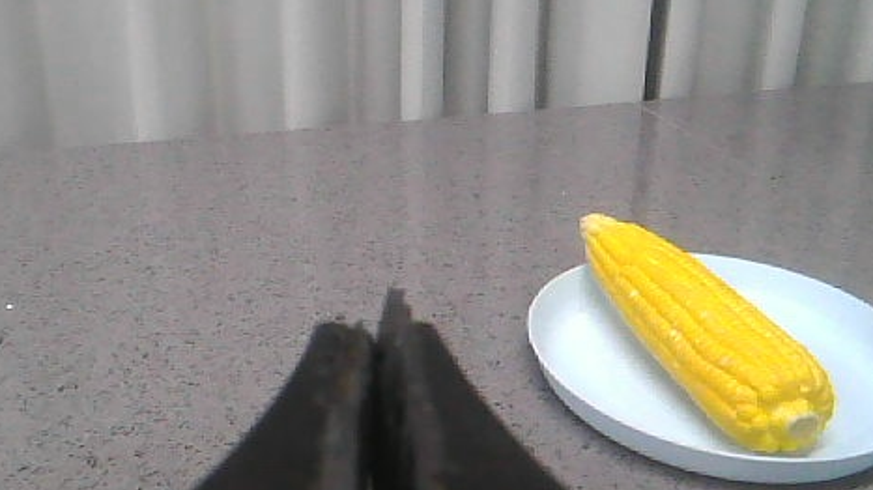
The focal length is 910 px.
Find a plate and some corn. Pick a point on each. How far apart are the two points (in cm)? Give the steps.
Plate: at (595, 361), depth ≈ 46.1 cm
Corn: at (748, 374), depth ≈ 38.8 cm
Difference across the image ≈ 4.8 cm
Depth difference = 46.1 - 38.8 = 7.3 cm
Total distance = √(difference across the image² + depth difference²) = √(4.8² + 7.3²) = 8.7 cm
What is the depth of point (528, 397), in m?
0.438
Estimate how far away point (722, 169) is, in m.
0.715
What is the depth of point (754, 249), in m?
0.582
